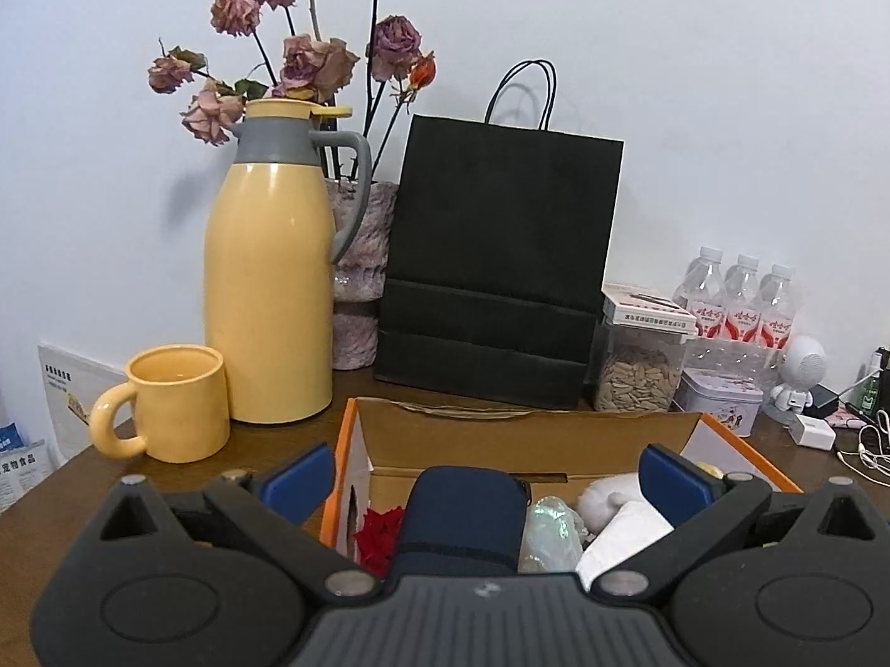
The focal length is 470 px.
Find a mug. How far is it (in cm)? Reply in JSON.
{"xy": [175, 402], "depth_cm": 31.0}
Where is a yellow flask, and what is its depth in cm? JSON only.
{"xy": [272, 286], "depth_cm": 38.6}
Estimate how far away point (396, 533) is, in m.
0.27
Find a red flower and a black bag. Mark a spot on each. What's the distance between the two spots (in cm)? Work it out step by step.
Red flower: pixel (378, 533), depth: about 27.1 cm
Black bag: pixel (501, 267), depth: about 52.8 cm
Difference in the image plane: about 22.0 cm
Depth difference = 52.8 - 27.1 = 25.7 cm
Straight-line distance = sqrt(difference in the image plane^2 + depth difference^2) = sqrt(22.0^2 + 25.7^2) = 33.8 cm
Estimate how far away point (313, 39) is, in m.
0.54
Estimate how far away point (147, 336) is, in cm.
71.1
